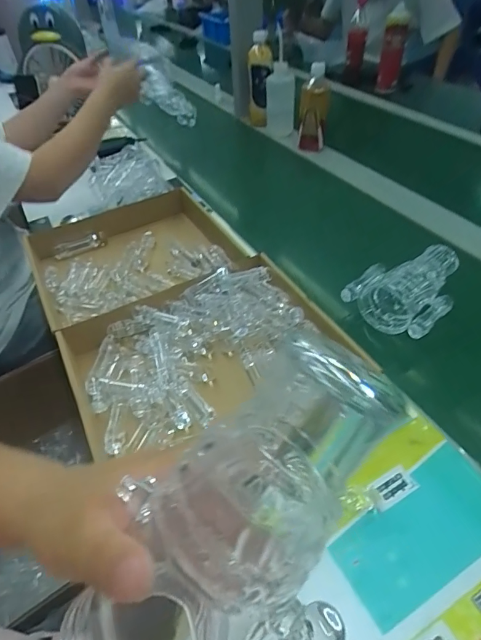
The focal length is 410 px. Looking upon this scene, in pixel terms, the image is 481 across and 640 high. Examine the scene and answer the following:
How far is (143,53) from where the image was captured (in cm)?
87.0

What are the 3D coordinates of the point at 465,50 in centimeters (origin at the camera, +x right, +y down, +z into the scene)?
(86.9, -104.0, 158.5)

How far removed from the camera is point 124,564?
152mm

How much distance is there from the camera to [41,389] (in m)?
0.879

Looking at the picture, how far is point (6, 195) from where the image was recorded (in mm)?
665

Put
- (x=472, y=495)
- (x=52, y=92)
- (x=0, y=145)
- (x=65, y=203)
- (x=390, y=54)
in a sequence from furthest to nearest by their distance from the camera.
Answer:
(x=390, y=54) > (x=52, y=92) > (x=65, y=203) > (x=0, y=145) > (x=472, y=495)

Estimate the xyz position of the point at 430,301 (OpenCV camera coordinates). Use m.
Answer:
(0.265, -0.026, 0.572)

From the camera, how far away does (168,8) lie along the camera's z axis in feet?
7.618

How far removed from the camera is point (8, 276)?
0.866m

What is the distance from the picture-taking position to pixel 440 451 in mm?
448

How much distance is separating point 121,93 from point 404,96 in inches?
36.78

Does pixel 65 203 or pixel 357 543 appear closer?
pixel 357 543

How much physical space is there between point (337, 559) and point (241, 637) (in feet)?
0.775

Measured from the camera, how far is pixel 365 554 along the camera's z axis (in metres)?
0.386

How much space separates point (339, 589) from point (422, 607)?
7.0 cm

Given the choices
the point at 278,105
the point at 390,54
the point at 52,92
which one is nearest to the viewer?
the point at 52,92

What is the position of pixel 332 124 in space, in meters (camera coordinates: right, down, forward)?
(0.302, -0.643, 1.350)

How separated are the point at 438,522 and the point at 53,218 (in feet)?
2.712

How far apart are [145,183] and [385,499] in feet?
2.216

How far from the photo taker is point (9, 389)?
869mm

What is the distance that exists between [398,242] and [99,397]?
0.660 meters

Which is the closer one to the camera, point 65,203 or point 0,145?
point 0,145

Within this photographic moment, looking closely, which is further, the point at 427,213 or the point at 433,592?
the point at 427,213
